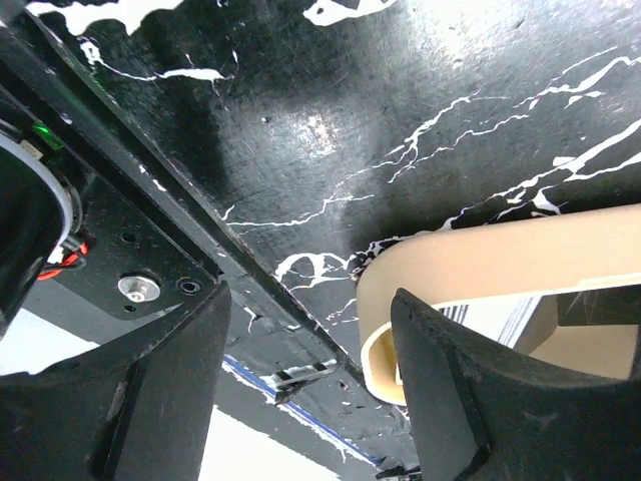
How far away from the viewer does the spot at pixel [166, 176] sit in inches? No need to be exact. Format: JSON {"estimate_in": 6}
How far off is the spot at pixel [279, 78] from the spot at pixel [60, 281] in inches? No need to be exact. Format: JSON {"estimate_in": 6}
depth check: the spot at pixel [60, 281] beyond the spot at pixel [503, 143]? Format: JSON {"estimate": true}
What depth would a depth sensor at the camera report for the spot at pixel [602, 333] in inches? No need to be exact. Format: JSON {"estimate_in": 9}
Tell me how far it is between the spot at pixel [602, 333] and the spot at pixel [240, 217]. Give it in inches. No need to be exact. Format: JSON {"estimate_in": 8}
